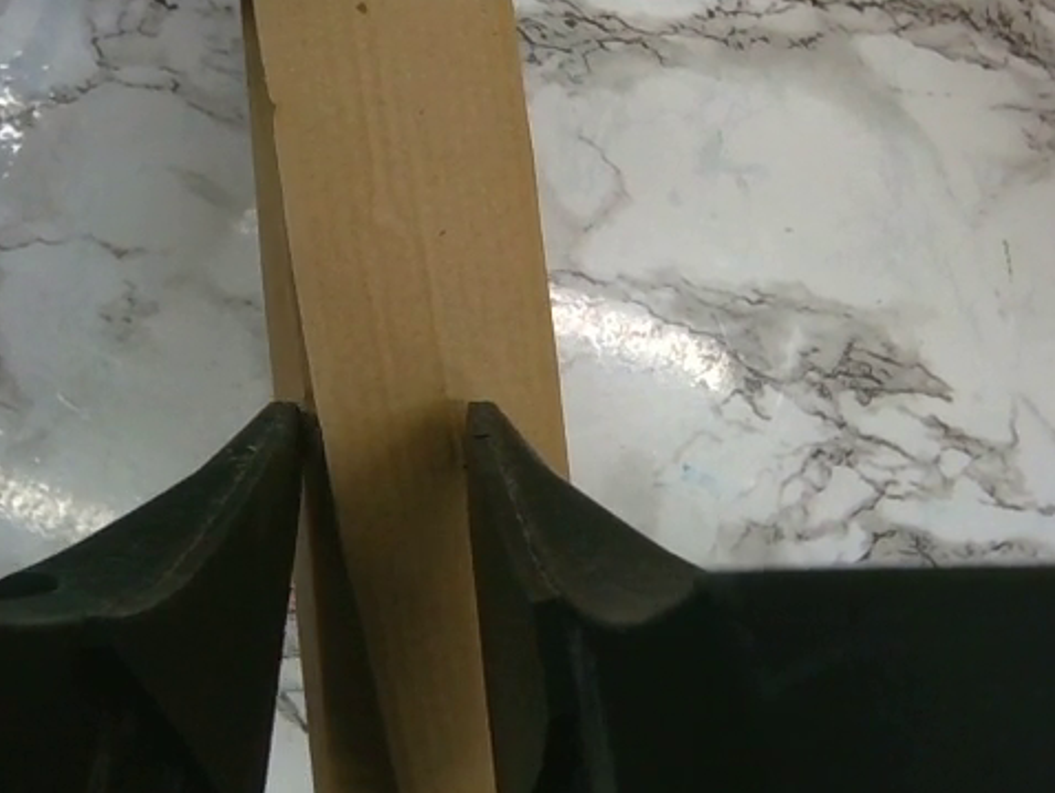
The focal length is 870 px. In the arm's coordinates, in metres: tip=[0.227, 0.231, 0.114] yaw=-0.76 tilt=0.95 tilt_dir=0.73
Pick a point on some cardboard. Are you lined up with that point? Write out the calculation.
Cardboard: pixel (398, 195)
Where the gripper would land if lowered straight down: (380, 425)
Gap right in the picture ≈ 0.003 m
Gap up in the picture ≈ 0.040 m
Picture right, in the arm's axes = (cos(yaw), sin(yaw)) = (cos(-0.76), sin(-0.76)) = (0.725, -0.689)
Picture up, in the arm's axes = (-sin(yaw), cos(yaw)) = (0.689, 0.725)
Move = gap right * picture right + gap up * picture up = 0.003 * (0.725, -0.689) + 0.040 * (0.689, 0.725) = (0.030, 0.027) m
New position = tip + move = (0.227, 0.231) + (0.030, 0.027) = (0.257, 0.258) m
Length of the move = sqrt(0.030^2 + 0.027^2) = 0.040 m
Lined up (within 0.02 m)? 0.040 >= 0.02, so no
